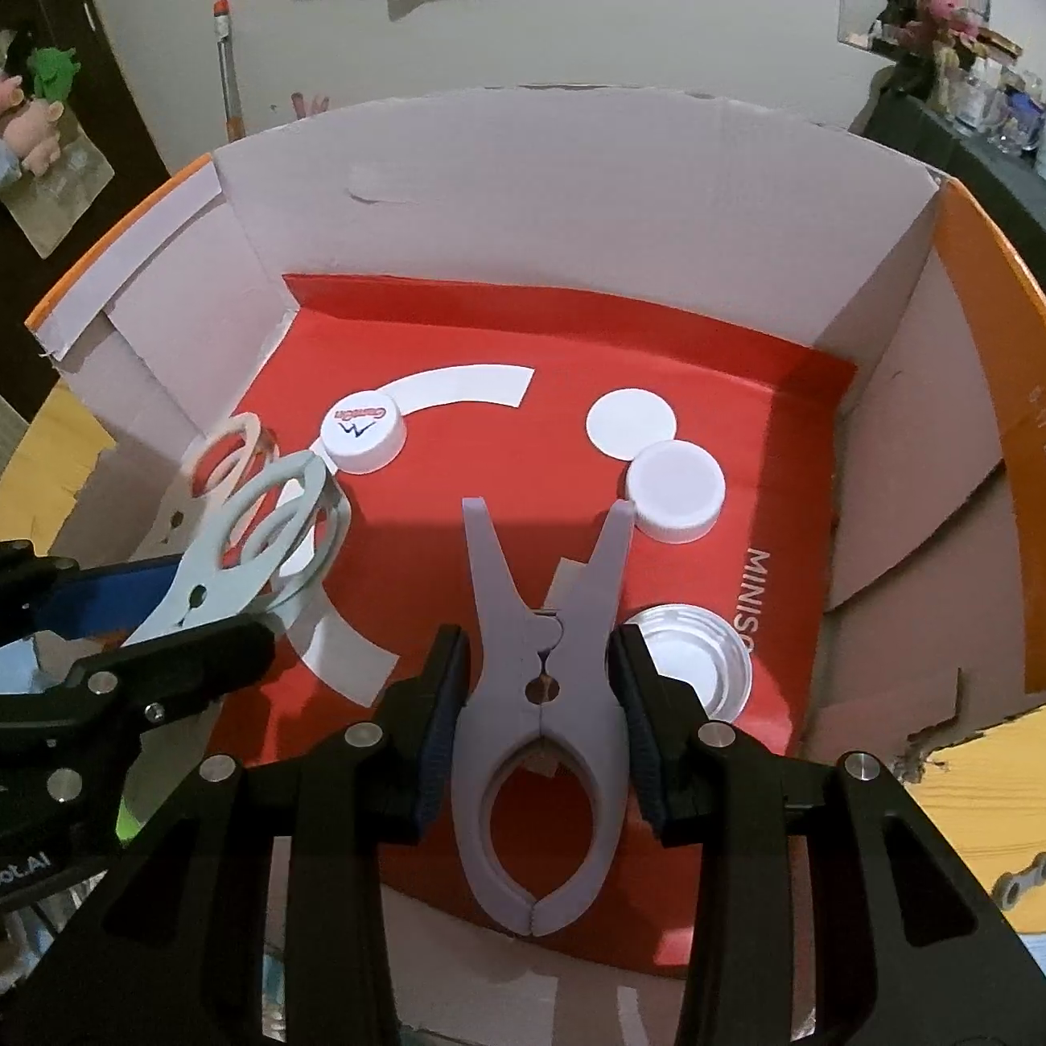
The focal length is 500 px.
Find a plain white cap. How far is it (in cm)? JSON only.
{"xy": [675, 484], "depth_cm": 14.4}
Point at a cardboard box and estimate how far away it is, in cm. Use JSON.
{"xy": [930, 525], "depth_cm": 8.7}
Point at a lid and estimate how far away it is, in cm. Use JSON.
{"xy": [693, 648], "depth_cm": 12.3}
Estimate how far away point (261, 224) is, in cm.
17.4
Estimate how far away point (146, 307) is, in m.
0.144
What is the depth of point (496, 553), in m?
0.126
